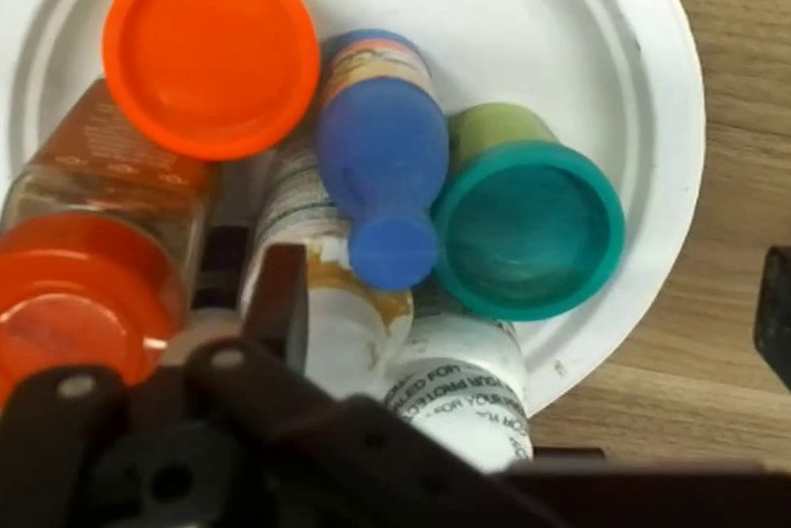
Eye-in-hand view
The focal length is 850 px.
Input: If the orange-lidded jar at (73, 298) gets towed away from the middle of the image, which side goes first, right or left?
Output: left
Input: Is the orange-lidded jar lost if only the left half of the frame is kept?
Output: no
Input: Measuring in pixels up from the bottom edge of the photo, is the blue bottle at (380, 125) at a lesser height than the orange-lidded jar?
Output: no
